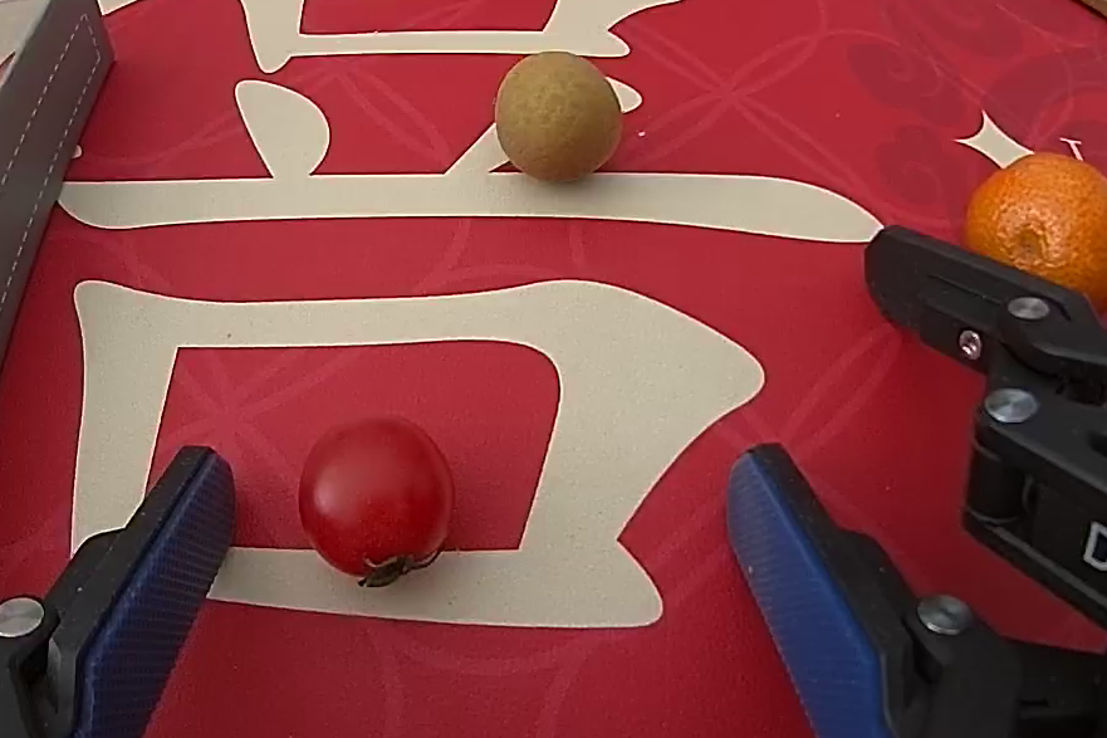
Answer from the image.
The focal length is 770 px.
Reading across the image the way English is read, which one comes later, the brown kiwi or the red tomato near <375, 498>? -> The brown kiwi
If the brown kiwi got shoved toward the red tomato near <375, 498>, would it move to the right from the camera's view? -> No
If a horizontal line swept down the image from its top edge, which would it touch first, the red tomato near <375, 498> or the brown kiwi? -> The brown kiwi
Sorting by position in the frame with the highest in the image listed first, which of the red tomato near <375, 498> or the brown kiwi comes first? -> The brown kiwi
